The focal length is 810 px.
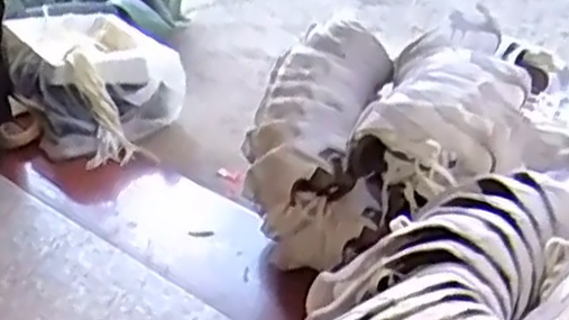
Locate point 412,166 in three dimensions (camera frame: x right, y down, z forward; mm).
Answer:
(172, 9, 1089)

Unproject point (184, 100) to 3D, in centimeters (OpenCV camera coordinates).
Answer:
(-22.1, -13.2, 180.0)

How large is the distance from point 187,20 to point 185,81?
0.691 metres

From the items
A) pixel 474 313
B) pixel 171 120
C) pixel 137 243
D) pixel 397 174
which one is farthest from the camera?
pixel 171 120

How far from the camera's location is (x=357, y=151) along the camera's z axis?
42.27 inches

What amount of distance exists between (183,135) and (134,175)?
0.196 m

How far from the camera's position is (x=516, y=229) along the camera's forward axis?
37.13 inches

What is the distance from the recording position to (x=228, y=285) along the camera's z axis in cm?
128.8

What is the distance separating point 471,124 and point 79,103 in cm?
86.8

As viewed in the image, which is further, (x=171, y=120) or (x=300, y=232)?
(x=171, y=120)

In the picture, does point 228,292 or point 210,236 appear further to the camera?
point 210,236

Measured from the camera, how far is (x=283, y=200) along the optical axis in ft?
3.837

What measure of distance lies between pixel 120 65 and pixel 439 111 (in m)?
0.821

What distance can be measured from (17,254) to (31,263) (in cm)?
4.0

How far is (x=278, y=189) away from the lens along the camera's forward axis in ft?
3.810

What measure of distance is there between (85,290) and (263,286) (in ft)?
0.912

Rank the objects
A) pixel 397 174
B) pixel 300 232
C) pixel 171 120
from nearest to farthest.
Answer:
pixel 397 174
pixel 300 232
pixel 171 120

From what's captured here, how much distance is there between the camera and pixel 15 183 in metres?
1.584

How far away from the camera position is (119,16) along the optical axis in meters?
1.941

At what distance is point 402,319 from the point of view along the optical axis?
78.2 centimetres

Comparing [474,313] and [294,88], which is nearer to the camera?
[474,313]

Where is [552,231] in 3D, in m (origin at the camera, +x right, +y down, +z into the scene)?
(0.313, 0.084, 0.945)

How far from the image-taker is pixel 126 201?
1540mm
